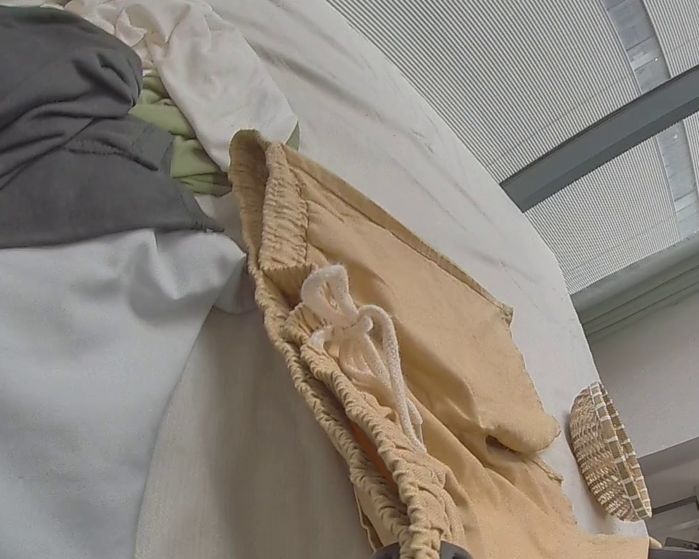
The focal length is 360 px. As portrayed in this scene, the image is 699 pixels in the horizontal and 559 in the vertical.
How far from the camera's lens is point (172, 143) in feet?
0.791

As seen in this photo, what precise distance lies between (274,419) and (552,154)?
60.92 inches

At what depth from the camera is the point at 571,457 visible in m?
0.465

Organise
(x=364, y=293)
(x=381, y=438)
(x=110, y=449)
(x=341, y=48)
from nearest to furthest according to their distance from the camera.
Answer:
(x=381, y=438), (x=110, y=449), (x=364, y=293), (x=341, y=48)

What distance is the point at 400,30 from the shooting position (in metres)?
1.055

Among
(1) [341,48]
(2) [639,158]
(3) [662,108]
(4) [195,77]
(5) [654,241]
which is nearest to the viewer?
(4) [195,77]

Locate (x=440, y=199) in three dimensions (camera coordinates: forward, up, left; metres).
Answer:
(0.603, 0.137, -0.148)

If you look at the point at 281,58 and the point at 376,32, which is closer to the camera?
the point at 281,58

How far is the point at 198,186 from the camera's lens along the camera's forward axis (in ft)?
0.851

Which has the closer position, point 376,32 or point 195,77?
point 195,77

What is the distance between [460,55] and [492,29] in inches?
5.31

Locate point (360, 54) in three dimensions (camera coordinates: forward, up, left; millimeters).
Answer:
(782, 506, -9)

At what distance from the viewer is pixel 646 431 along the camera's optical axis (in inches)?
55.37

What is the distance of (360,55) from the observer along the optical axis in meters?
0.770

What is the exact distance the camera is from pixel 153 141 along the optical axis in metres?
0.212

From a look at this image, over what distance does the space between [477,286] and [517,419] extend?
226mm

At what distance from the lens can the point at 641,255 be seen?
150.9cm

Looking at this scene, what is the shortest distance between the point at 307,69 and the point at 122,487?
52.1 centimetres

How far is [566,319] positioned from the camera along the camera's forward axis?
1005 millimetres

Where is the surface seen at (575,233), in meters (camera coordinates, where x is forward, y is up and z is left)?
(1.478, 0.248, -1.006)

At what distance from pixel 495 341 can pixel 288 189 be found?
1.112 ft

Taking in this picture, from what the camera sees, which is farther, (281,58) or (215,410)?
(281,58)

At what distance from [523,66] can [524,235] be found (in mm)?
600
